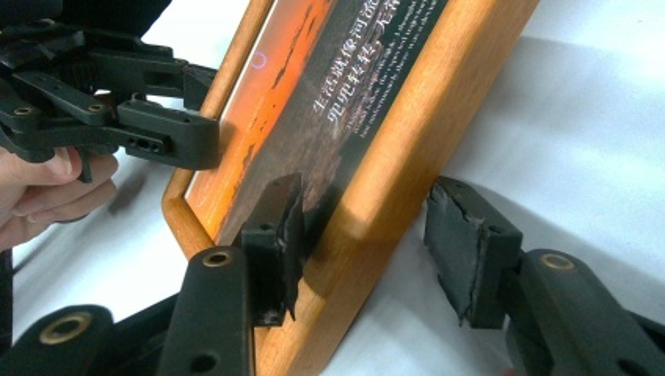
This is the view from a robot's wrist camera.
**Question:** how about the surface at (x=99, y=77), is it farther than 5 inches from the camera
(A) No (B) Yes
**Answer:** B

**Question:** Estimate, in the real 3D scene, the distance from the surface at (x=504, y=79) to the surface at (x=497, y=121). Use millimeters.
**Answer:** 19 millimeters

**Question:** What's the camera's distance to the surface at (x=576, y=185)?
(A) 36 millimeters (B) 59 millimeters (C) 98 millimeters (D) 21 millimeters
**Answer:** C

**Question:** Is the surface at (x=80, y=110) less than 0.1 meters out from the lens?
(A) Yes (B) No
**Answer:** B

